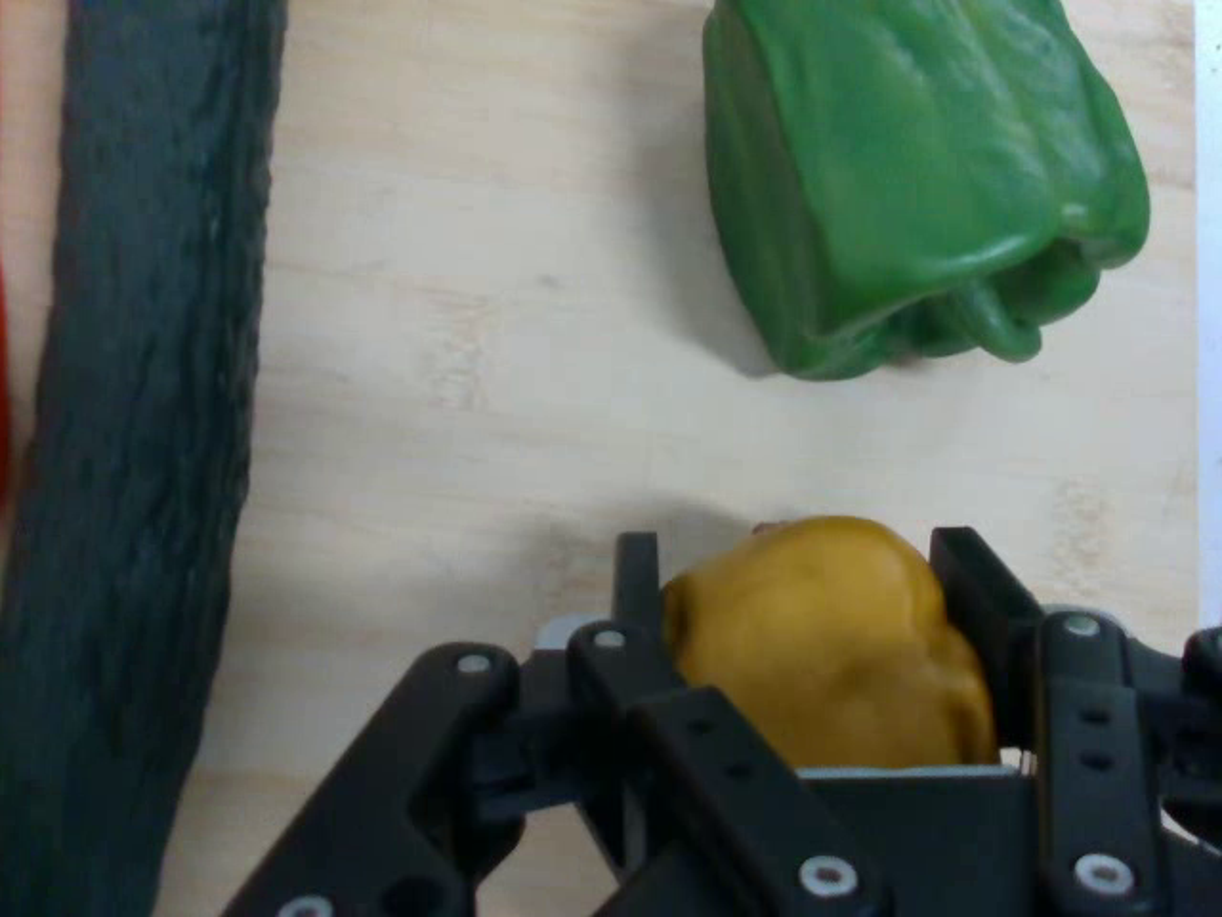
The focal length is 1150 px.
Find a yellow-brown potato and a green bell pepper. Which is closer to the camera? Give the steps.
Yellow-brown potato: pixel (820, 639), depth ≈ 16.7 cm
Green bell pepper: pixel (919, 184), depth ≈ 19.5 cm
Depths: 16.7 < 19.5
Answer: yellow-brown potato
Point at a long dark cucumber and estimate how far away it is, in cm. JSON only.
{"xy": [126, 459], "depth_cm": 18.6}
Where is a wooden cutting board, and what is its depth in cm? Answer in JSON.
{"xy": [478, 383], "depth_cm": 23.5}
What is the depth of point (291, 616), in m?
0.221
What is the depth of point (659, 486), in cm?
23.8
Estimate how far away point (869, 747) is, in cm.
15.7
